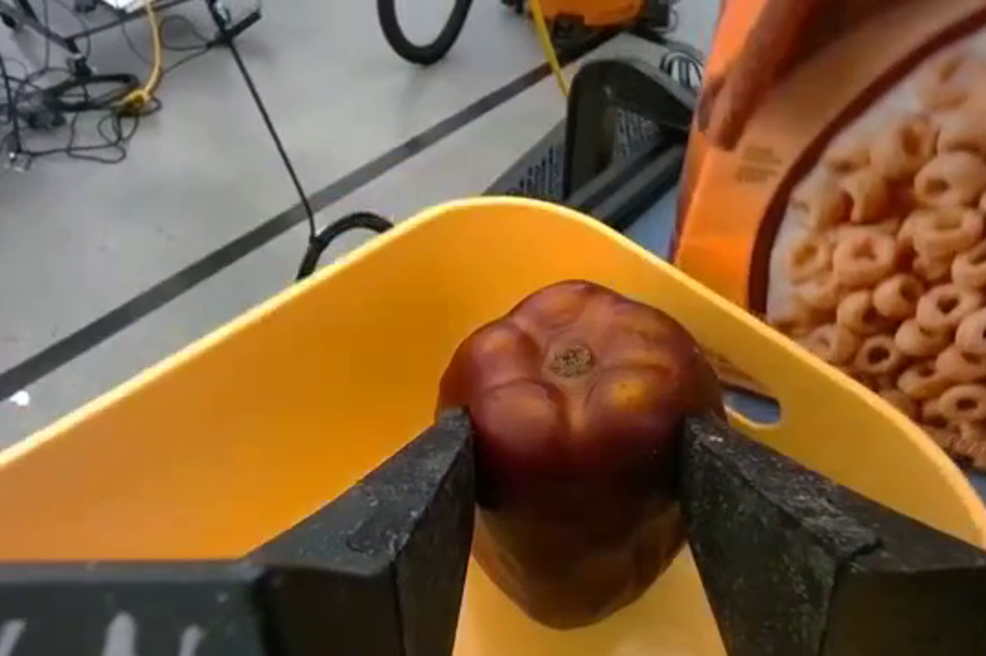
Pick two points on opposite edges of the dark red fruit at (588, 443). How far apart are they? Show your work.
Real size ≈ 6.0 cm
Opposite edges: (550, 286), (628, 602)
Apparent size = sqrt((628 - 550)^2 + (602 - 286)^2) = 325 px
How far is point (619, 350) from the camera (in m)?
0.10
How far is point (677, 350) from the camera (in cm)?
10.3
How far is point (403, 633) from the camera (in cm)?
6.1
